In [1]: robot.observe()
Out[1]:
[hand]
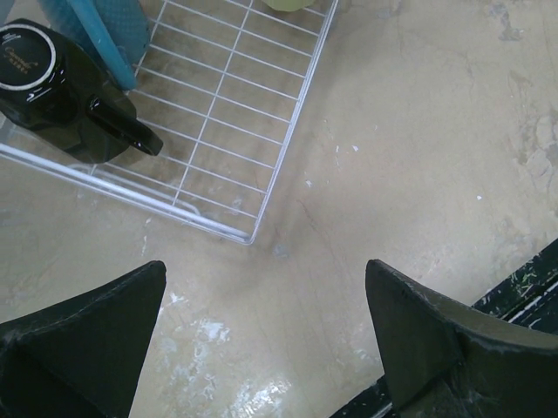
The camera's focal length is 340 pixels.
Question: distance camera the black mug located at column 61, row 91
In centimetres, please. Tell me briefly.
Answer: About 23.1cm.

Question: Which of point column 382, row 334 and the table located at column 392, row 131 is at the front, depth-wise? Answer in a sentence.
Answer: It's point column 382, row 334.

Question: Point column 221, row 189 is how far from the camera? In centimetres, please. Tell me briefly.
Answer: Somewhere near 38.3cm.

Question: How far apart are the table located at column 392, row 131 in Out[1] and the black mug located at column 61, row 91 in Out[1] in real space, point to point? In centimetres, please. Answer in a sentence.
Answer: The distance is about 33.9cm.

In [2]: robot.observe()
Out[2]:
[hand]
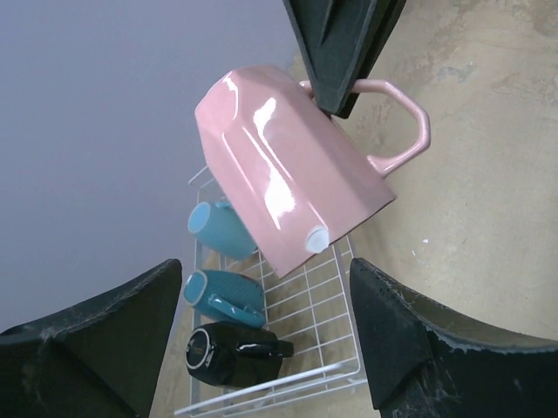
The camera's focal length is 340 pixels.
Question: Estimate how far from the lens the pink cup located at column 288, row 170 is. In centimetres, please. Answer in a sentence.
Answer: The depth is 16.5cm.

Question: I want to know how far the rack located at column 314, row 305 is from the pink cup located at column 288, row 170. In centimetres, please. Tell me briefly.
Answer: approx 38.5cm

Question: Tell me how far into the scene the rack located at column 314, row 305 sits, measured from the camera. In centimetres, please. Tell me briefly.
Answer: About 51.2cm.

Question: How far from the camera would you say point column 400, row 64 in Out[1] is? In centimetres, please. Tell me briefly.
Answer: 42.4cm or so.

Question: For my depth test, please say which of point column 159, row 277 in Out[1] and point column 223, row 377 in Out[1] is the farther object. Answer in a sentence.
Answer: Point column 223, row 377 in Out[1] is farther.

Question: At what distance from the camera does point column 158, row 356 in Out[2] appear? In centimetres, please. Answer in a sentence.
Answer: It's roughly 12.1cm from the lens.

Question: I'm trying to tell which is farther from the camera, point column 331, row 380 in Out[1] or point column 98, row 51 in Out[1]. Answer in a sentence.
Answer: Point column 331, row 380 in Out[1] is the more distant one.

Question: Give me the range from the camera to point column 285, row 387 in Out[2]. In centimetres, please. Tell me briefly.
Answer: Looks like 48.8cm.

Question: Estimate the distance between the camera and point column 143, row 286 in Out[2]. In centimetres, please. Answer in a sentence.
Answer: It's 10.9cm away.

